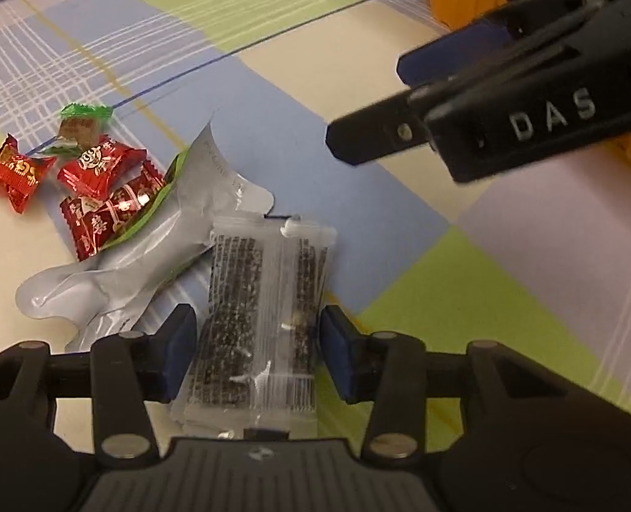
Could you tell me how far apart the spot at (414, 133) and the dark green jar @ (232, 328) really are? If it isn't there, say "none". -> none
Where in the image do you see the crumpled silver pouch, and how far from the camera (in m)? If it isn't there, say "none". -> (150, 258), 0.16 m
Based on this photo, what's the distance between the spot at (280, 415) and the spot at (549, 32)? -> Roughly 0.14 m in a straight line.
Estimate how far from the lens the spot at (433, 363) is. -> 0.10 m or so.
